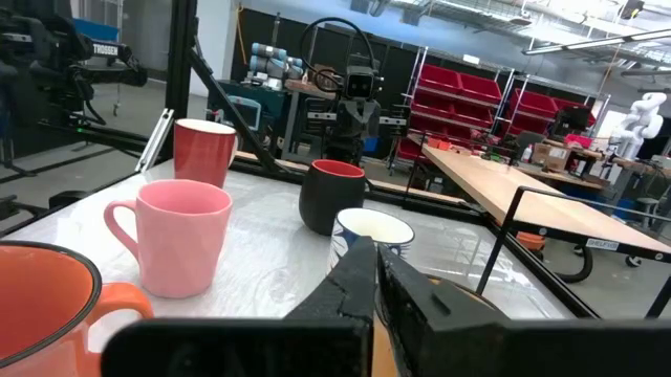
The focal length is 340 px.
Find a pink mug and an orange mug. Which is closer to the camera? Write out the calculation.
Pink mug: at (182, 273), depth ≈ 32.7 cm
Orange mug: at (57, 297), depth ≈ 21.0 cm
Comparison: 21.0 < 32.7
Closer: orange mug
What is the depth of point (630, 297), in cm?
259.3
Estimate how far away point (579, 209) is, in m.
0.454
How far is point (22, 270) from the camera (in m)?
0.212
